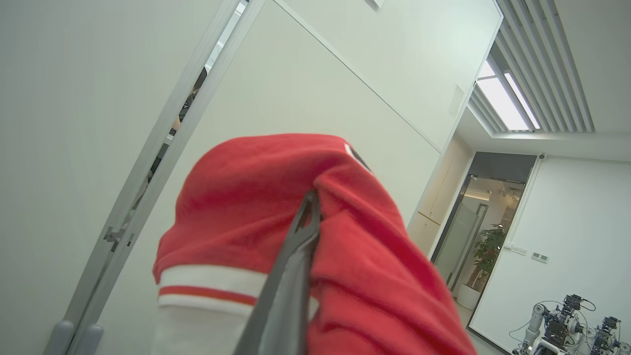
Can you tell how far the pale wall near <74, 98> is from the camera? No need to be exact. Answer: 52 cm
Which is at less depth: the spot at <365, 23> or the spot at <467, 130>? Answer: The spot at <365, 23>
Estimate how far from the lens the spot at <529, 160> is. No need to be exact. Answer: 346 cm
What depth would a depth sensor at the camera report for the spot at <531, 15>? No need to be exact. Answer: 195 cm
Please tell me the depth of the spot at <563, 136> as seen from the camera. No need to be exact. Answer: 284 cm
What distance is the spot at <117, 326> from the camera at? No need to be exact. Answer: 64 cm
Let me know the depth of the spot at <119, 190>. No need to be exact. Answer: 59 cm
